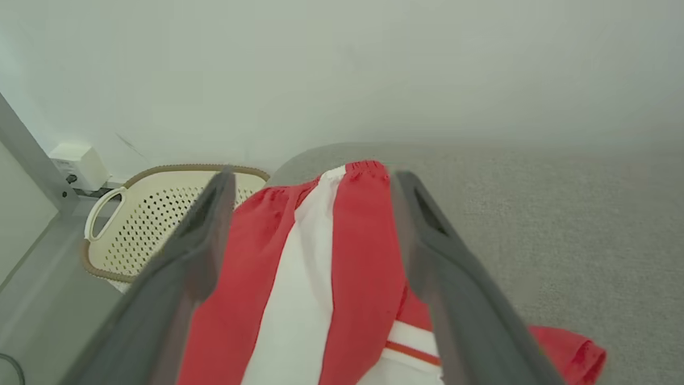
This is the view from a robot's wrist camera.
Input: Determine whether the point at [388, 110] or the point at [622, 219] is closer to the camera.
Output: point at [622, 219]
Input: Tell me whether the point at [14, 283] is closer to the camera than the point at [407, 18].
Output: No.
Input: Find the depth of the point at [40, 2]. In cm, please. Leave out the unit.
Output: 46.4
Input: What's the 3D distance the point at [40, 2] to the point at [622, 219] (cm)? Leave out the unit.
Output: 68.2
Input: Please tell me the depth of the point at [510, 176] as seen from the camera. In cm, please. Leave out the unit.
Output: 34.1
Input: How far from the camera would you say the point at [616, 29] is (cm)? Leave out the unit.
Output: 38.0
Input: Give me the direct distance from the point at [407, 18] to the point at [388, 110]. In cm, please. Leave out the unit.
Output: 11.5
